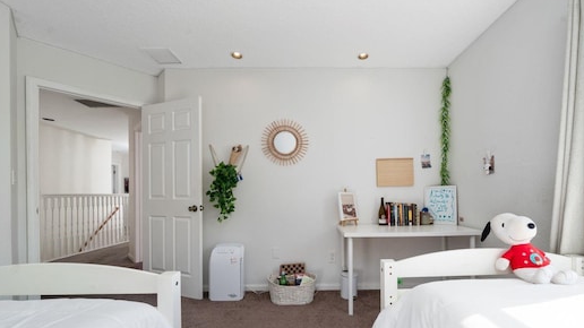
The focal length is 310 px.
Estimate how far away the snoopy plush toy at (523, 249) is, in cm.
128.3
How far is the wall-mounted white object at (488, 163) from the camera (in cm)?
248.2
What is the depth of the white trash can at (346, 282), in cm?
295.8
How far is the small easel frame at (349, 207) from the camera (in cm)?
313.3
